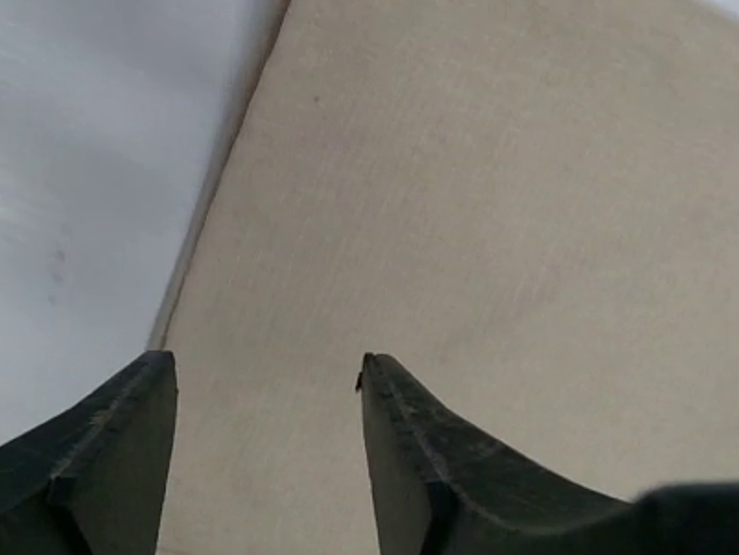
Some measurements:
From the camera, the spot at (279, 526) is more distant than the spot at (609, 0) by 4 centimetres.
Of the pair the napkin near (531, 203) and the spot at (43, 307), the one farther out is the napkin near (531, 203).
Relative to the camera, the spot at (437, 441) sits at a depth of 10 centimetres.
